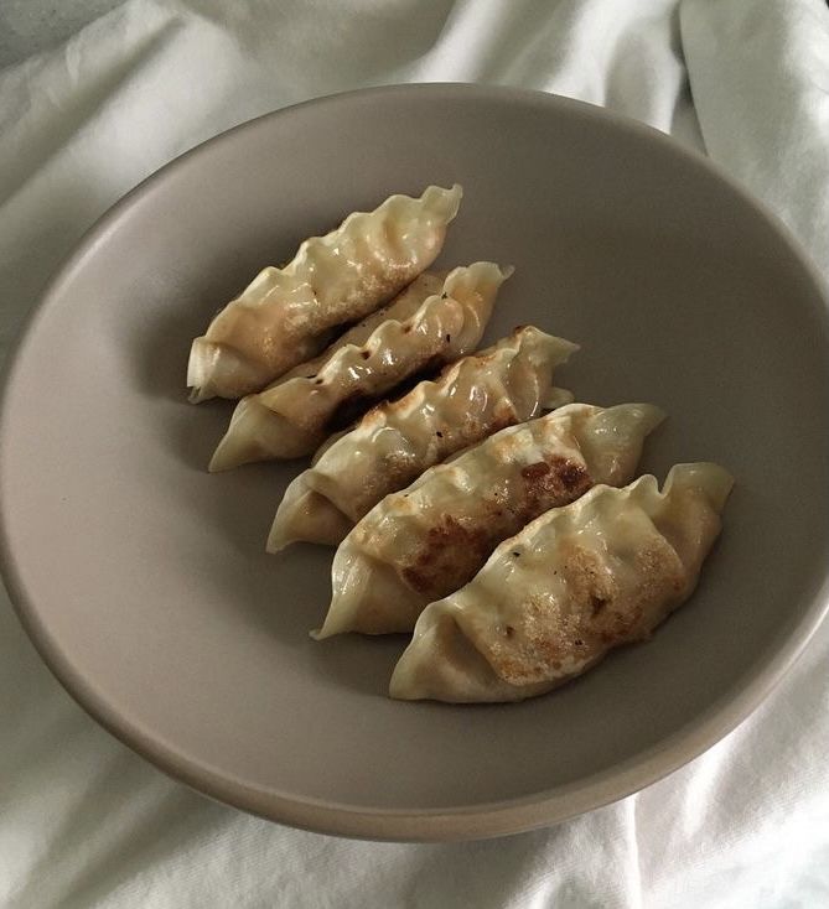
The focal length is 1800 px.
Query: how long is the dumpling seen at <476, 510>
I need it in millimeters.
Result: around 90 mm
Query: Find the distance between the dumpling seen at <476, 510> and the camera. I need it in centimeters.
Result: around 40.0 cm
